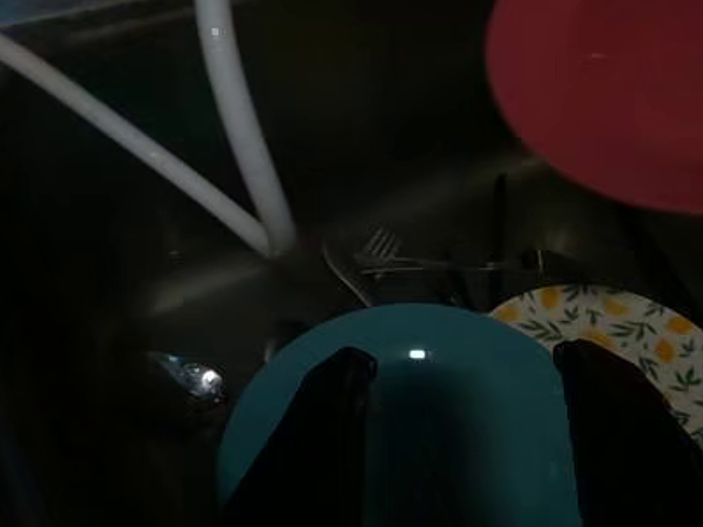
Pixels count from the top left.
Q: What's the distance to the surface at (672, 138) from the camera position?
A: Approx. 30.1 cm.
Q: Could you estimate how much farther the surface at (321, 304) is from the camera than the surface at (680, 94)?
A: Approx. 19.3 cm.
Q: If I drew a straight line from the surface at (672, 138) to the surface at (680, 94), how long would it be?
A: Approx. 2.2 cm.
